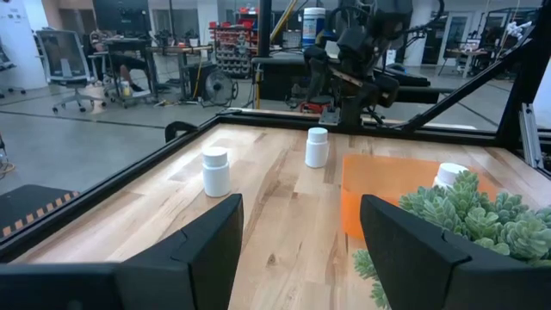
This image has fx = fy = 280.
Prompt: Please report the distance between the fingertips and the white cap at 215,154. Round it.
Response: 33 centimeters

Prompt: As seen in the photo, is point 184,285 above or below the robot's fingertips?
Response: below

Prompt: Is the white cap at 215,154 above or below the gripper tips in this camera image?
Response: above

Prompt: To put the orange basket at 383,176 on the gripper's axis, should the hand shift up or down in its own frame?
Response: down

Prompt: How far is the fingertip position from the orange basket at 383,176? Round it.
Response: 34 centimeters

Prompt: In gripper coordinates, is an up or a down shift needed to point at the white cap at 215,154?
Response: down

